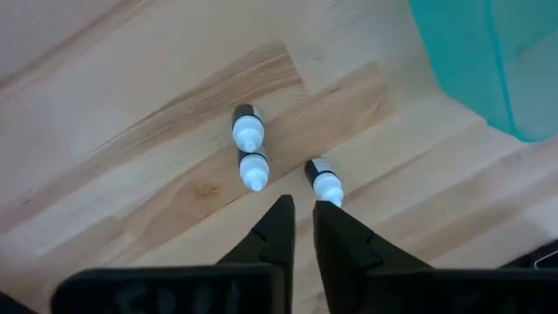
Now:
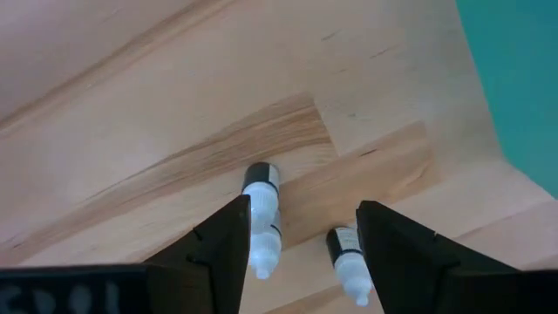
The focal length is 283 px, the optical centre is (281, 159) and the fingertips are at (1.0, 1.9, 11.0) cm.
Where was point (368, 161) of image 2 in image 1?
[334, 98]
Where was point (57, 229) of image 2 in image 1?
[65, 183]
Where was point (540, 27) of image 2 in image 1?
out of view
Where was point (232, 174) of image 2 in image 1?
[220, 117]
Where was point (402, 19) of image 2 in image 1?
out of view
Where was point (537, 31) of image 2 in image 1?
out of view
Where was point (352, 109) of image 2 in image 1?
[317, 53]
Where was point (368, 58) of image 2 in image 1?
[326, 8]
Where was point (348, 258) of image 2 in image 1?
[323, 177]
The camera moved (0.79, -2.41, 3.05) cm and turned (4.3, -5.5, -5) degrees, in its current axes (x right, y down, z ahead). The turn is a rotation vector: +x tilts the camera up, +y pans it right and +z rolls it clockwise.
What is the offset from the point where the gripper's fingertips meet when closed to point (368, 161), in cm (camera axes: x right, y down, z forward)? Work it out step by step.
Same point in image 1: (334, 98)
Lens distortion: small
Without the rotation = (334, 98) rotated by (-4.3, 5.5, 5) degrees = (366, 125)
Shift in y = 125 - 161 = -36 px
Pixels from centre = 125 - 159 = -34 px
Depth = (focal length * move down - pixels from centre * move ahead) / shift = (283 * (-2.41) - (-34) * 3.05) / (-36) = (-682.03 - (-103.7)) / (-36) = -578.33 / (-36) = 16.1 cm
Right of the camera = (x - centre x) * depth / focal length = (368 - 281) * 16.1 / 283 = 4.9 cm
Down from the camera = (y - centre y) * depth / focal length = (161 - 159) * 16.1 / 283 = 0.1 cm
Offset = (right, down, depth) - fingertips = (4.9, 0.1, 16.1) - (1.0, 1.9, 11.0) = (3.9, -1.8, 5.1) cm
Is that point where the fingertips would close? no
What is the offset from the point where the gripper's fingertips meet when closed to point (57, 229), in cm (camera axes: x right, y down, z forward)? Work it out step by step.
Same point in image 1: (65, 183)
Lens distortion: small
Without the rotation = (65, 183) rotated by (-4.3, 5.5, 5) degrees = (102, 186)
Shift in x = 102 - 57 = 45 px
Pixels from centre = 102 - 281 = -179 px
Depth = (focal length * move right - pixels from centre * move ahead) / shift = (283 * 0.79 - (-179) * 3.05) / 45 = (223.57 - (-545.95)) / 45 = 769.52 / 45 = 17.1 cm
Right of the camera ≈ -13.7 cm
Down from the camera ≈ 4.3 cm
Offset = (right, down, depth) - fingertips = (-13.7, 4.3, 17.1) - (1.0, 1.9, 11.0) = (-14.7, 2.4, 6.1) cm
Is that point where the fingertips would close? no
